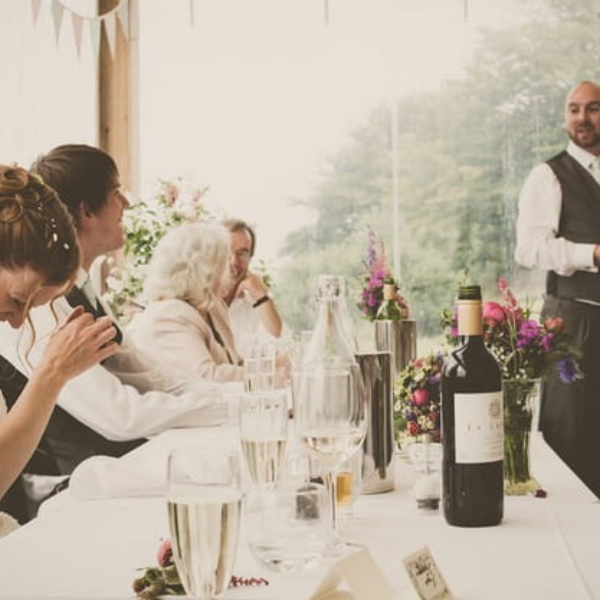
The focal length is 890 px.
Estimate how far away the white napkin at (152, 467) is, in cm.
129.4
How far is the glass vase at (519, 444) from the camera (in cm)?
126.4
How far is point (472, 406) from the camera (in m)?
1.026
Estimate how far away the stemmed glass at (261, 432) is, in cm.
105.2
